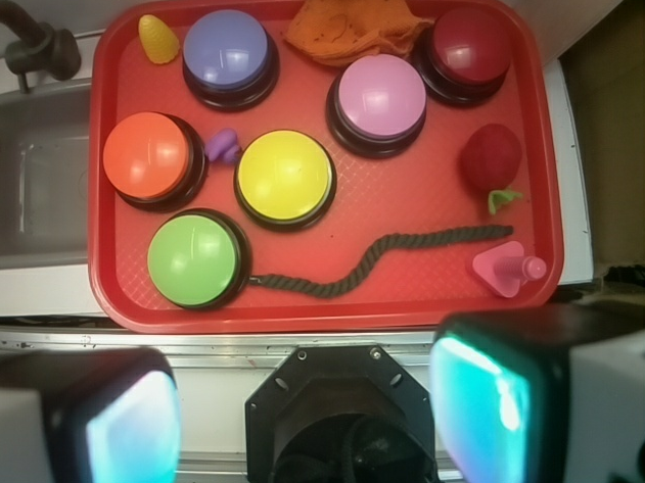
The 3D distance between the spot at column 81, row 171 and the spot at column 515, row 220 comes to 15.9 in.
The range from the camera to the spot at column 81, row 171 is 11.5 in.
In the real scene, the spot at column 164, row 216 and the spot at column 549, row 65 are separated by 16.0 in, point to point.
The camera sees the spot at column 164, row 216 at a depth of 11.5 in.
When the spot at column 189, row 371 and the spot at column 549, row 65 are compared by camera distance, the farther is the spot at column 549, row 65.
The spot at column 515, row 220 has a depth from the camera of 12.3 in.
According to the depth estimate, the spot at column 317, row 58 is 11.8 in from the camera.
